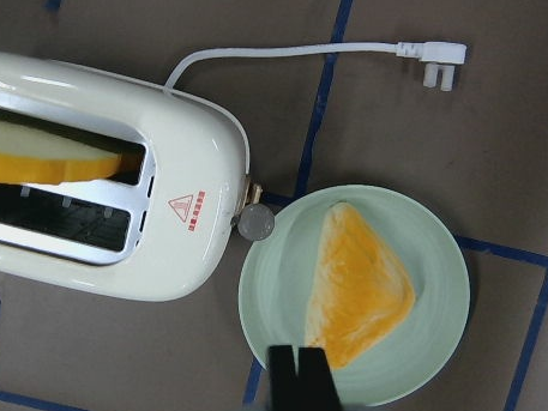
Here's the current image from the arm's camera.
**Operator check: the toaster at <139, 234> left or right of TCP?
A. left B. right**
A

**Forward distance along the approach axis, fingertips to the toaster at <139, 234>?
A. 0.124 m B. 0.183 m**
B

